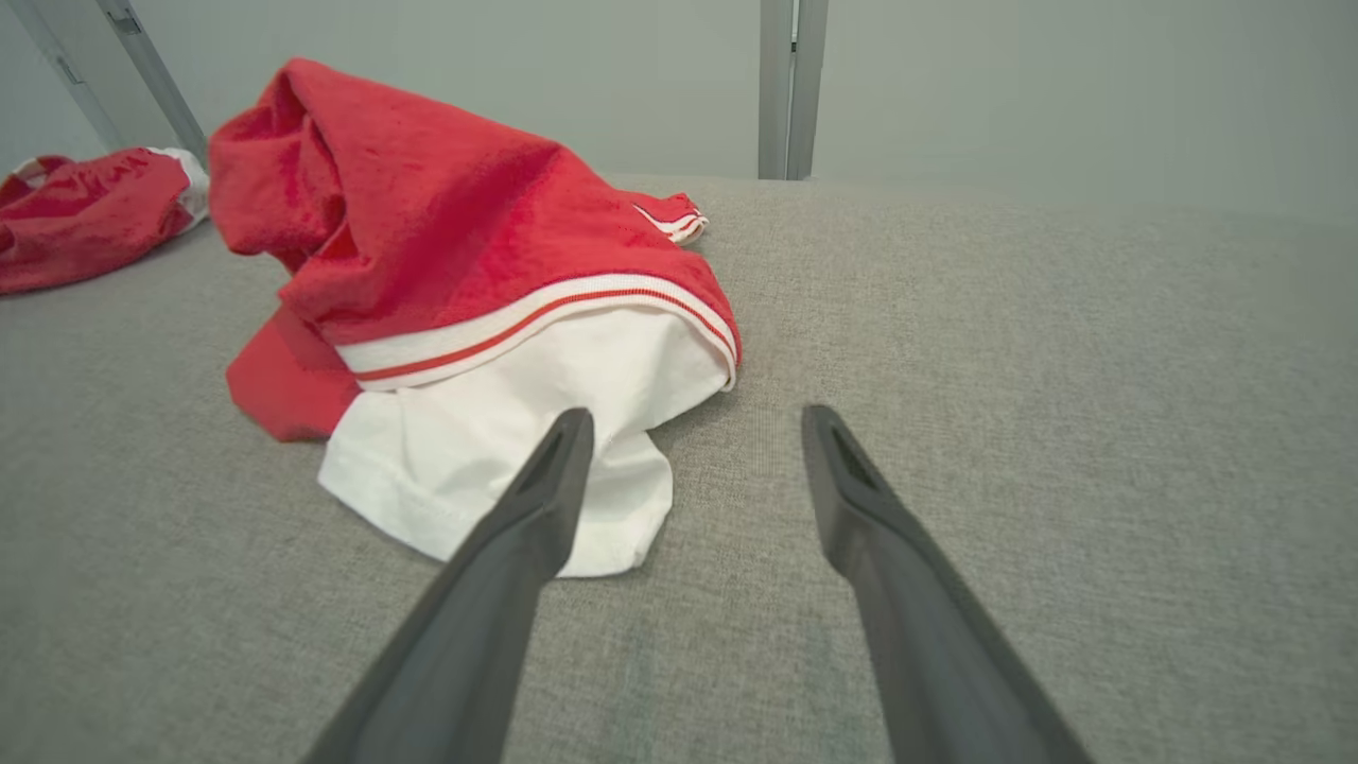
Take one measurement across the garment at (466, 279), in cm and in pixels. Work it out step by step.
Real span ≈ 15.5 cm
Opposite edges: (380, 527), (518, 131)
Apparent span = √((518 − 380)² + (527 − 131)²) = 419 px
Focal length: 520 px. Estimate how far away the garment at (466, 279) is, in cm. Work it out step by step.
Distance from the camera = focal length × real span ÷ apparent span = 520 × 15.5 ÷ 419 = 19.2 cm
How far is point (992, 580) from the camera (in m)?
0.149
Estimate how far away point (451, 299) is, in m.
0.195
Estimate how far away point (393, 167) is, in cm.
17.5
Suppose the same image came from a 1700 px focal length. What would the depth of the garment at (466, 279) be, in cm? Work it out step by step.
Distance from the camera = focal length × real span ÷ apparent span = 1700 × 15.5 ÷ 419 = 62.9 cm
